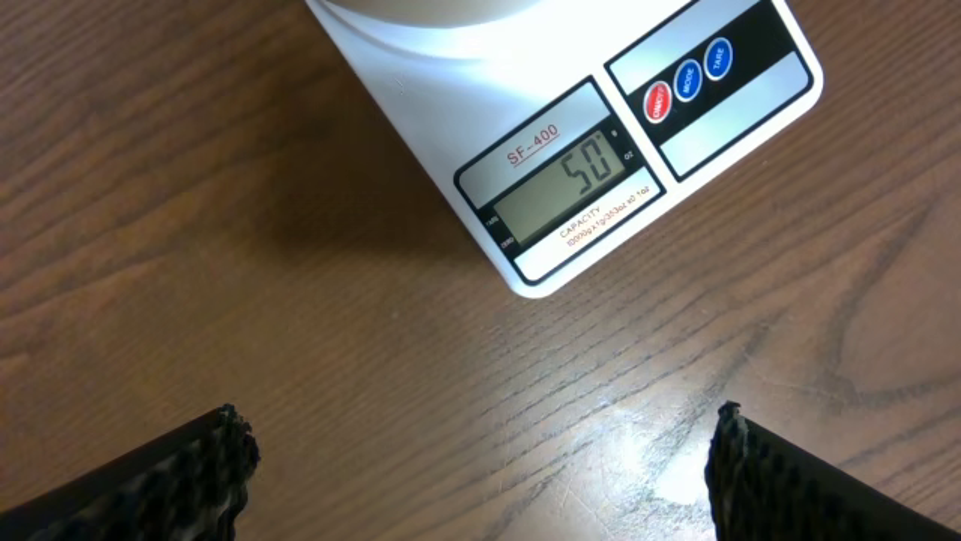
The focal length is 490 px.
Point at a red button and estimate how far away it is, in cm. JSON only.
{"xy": [658, 96], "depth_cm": 19.1}
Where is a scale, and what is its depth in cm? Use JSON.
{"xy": [572, 107], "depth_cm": 19.0}
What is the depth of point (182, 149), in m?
0.215
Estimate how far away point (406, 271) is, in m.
0.215
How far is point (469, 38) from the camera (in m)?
0.178
